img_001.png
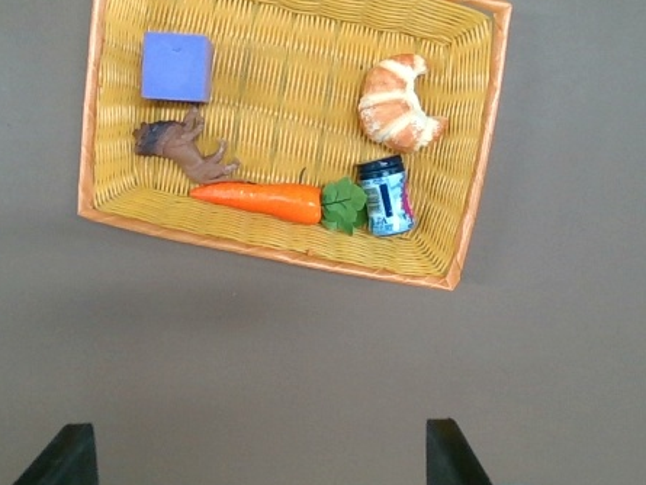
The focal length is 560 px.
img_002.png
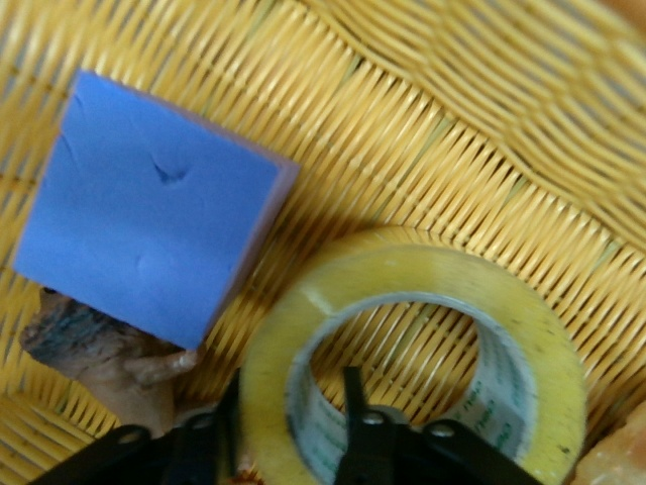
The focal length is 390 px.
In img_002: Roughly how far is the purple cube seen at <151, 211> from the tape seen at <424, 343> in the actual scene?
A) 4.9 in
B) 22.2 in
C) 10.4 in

A

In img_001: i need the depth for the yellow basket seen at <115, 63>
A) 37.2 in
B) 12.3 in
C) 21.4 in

C

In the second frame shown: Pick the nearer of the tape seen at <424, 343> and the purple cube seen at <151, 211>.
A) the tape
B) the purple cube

B

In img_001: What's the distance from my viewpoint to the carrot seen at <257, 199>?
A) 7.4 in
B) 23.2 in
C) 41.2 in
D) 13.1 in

B

